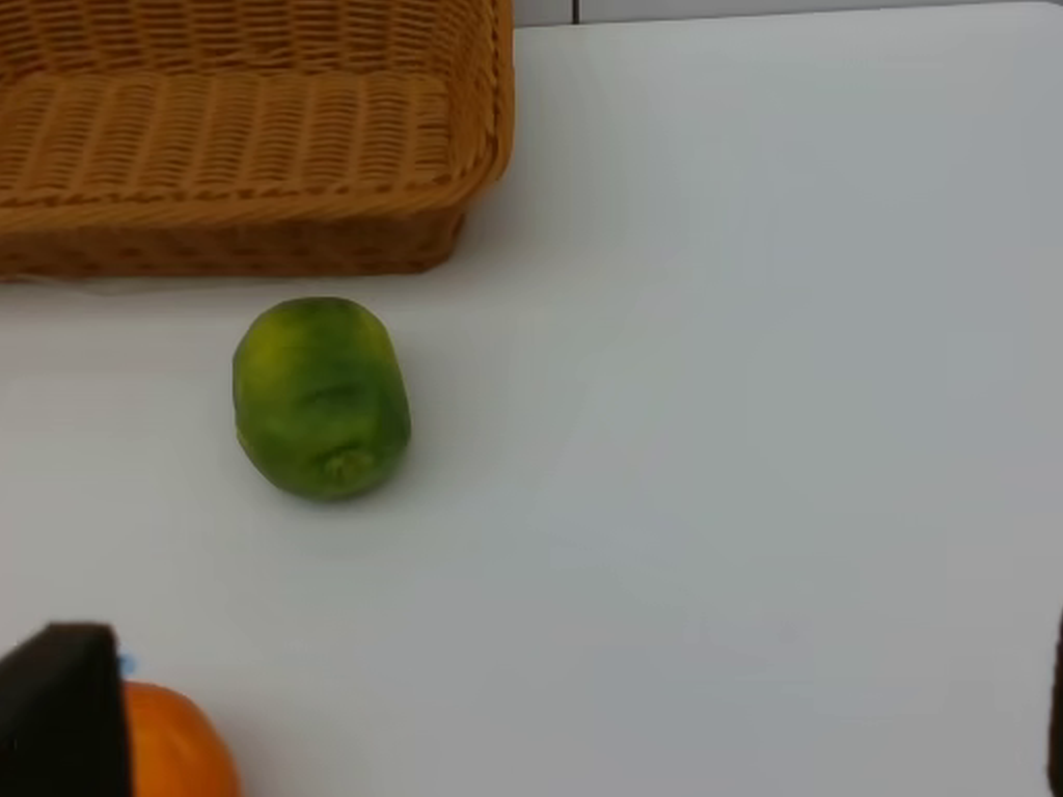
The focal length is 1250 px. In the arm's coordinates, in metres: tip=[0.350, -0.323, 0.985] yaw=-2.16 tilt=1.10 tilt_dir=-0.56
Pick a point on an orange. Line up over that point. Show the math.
Orange: pixel (177, 771)
Going straight down, the gripper lands: below the image
Offset right in the image ≈ -0.114 m
Offset up in the image ≈ 0.083 m
Image right, in the arm's axes = (cos(yaw), sin(yaw)) = (cos(-2.16), sin(-2.16)) = (-0.556, -0.831)
Image up, in the arm's axes = (-sin(yaw), cos(yaw)) = (0.831, -0.556)
Move = offset right × image right + offset up × image up = -0.114 × (-0.556, -0.831) + 0.083 × (0.831, -0.556) = (0.132, 0.049) m
New position = tip + move = (0.350, -0.323) + (0.132, 0.049) = (0.482, -0.274) m
Length of the move = √(0.132² + 0.049²) = 0.141 m
Already lined up (within 0.02 m)? 0.141 ≥ 0.02, so no
